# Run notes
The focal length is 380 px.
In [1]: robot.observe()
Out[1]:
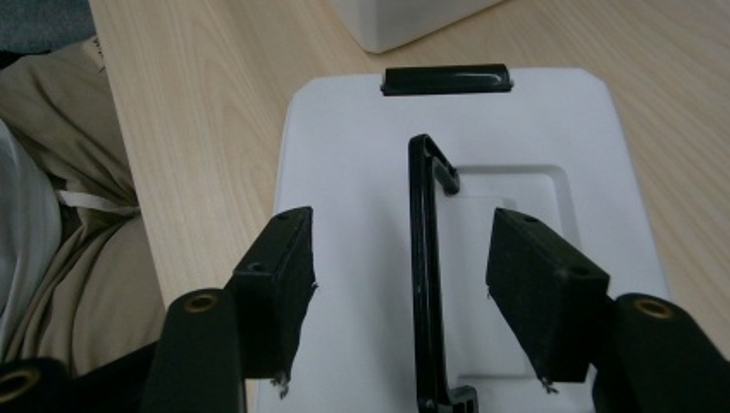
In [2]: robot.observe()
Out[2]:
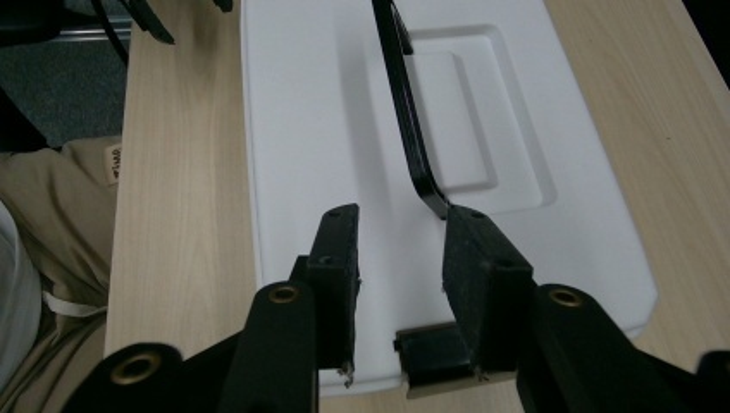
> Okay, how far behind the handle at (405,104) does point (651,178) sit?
7.9 in
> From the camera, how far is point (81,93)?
42.3 in
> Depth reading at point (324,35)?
7.9 in
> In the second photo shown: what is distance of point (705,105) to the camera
14.7 in
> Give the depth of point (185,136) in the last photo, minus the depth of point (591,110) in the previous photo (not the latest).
5.6 in
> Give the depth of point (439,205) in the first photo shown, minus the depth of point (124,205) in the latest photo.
-5.0 in
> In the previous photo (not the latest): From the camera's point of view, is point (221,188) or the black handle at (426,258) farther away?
point (221,188)
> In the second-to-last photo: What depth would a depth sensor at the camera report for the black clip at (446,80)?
8.3 in
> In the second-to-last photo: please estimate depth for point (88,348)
10.9 in
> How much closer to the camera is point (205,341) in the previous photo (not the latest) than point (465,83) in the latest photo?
5.6 in
